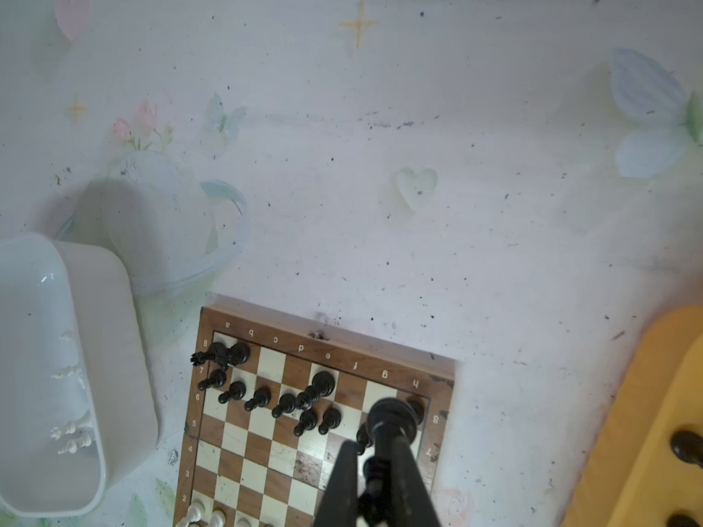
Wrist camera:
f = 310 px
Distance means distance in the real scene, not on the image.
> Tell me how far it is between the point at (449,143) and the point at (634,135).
12.5 cm
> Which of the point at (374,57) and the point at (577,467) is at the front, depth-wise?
the point at (577,467)
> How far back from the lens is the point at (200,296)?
32.4 cm
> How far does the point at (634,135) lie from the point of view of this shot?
20.6 cm
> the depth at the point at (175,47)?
33.1 cm
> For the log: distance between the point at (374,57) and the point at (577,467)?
34.4 cm
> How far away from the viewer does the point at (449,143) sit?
24.6 cm
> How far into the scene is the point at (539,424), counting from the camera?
22.3 cm
